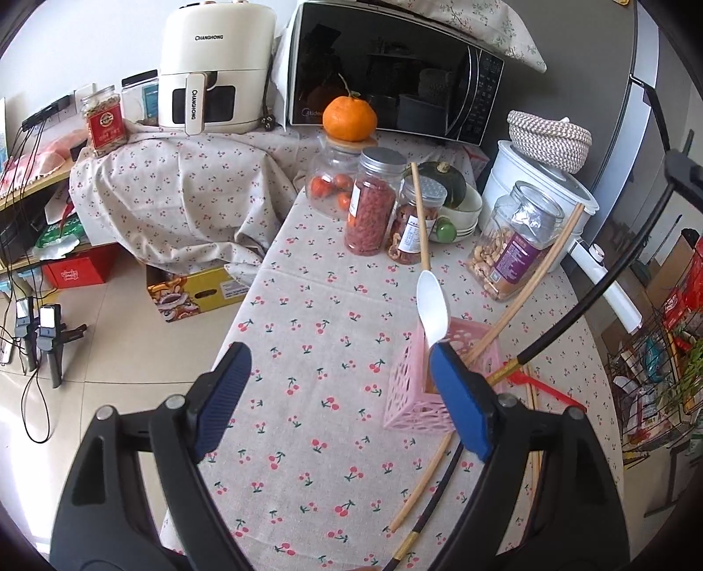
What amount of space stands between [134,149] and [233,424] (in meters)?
0.530

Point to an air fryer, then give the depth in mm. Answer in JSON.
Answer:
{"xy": [215, 66], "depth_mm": 337}

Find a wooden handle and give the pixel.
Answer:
(422, 230)

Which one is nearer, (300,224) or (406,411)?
(406,411)

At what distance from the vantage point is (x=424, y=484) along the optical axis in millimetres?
181

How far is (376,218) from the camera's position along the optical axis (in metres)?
0.339

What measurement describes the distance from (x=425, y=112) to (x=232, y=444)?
0.619 metres

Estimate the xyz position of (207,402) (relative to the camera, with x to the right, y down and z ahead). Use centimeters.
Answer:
(-4.1, 4.0, 7.0)

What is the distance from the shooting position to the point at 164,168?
1.329 ft

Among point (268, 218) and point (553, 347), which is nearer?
point (553, 347)

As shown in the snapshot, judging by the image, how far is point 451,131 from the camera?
1.631ft

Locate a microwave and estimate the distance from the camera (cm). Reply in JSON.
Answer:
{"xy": [387, 70], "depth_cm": 38.3}

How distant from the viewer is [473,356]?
197 mm

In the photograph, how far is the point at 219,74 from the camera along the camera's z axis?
35.1 centimetres

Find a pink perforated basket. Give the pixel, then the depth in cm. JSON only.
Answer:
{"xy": [418, 385], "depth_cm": 16.0}

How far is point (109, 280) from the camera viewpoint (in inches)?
25.08

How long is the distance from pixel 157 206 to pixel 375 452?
1.796ft

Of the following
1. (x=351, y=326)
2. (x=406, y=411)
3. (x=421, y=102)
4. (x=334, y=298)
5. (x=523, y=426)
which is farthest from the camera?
(x=421, y=102)

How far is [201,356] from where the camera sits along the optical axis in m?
0.556

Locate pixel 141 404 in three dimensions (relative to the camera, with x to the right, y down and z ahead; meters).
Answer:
(-0.451, 0.294, 0.438)

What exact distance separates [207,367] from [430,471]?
0.522m

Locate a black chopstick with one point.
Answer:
(433, 505)

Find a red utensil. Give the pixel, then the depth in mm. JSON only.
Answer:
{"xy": [549, 389], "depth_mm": 251}
